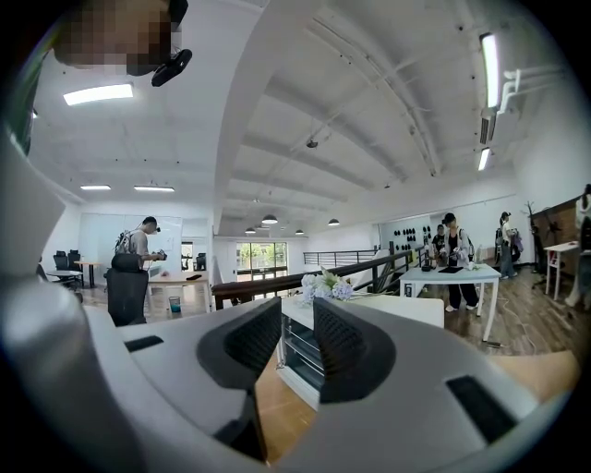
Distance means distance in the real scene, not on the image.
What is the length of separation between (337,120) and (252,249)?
695.2 centimetres

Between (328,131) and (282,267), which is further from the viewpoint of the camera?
(282,267)

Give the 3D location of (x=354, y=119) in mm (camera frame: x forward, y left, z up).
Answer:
(2246, -1188, 2228)

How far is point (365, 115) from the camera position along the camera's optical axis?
2106 millimetres

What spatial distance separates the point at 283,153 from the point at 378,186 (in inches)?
171.81

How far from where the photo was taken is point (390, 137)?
8.414ft

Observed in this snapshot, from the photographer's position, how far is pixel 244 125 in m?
0.935

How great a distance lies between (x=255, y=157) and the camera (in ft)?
11.714

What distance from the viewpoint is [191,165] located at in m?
3.391

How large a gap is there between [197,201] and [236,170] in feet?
8.687

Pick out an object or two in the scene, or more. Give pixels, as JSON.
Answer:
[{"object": "oven", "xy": [300, 356]}]

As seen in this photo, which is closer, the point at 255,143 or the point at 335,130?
the point at 335,130

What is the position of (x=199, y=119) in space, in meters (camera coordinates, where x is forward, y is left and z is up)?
(1.972, 1.862, 2.166)

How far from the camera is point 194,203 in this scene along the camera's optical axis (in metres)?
5.308

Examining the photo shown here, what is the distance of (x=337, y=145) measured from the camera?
124.63 inches

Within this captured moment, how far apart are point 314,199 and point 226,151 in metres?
5.637

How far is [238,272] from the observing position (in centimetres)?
705.7

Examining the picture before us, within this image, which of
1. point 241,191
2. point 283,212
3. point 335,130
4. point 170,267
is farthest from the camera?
point 283,212
